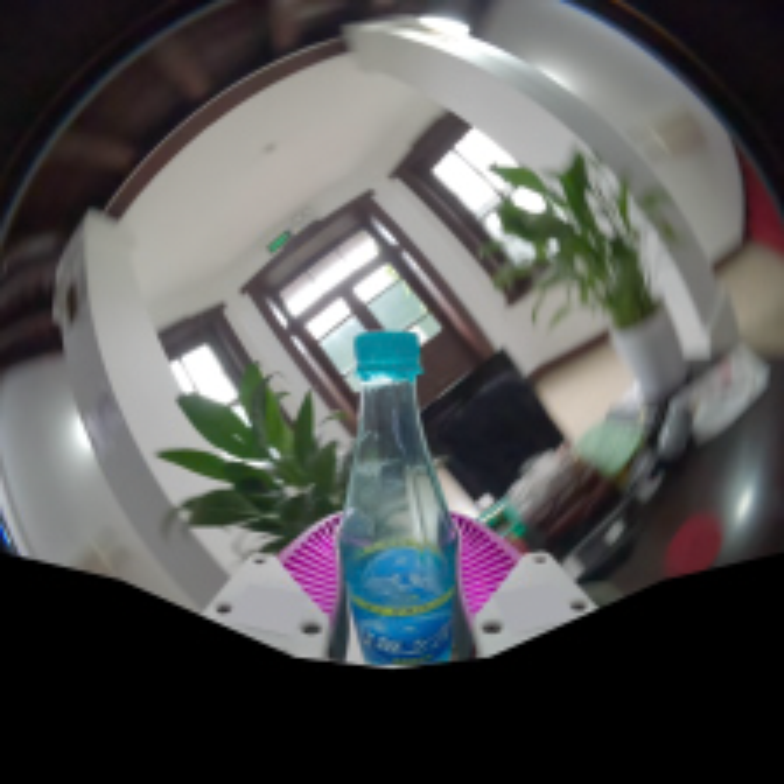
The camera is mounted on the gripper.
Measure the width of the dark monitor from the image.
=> ~13.3 in
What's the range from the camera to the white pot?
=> ~16.4 in
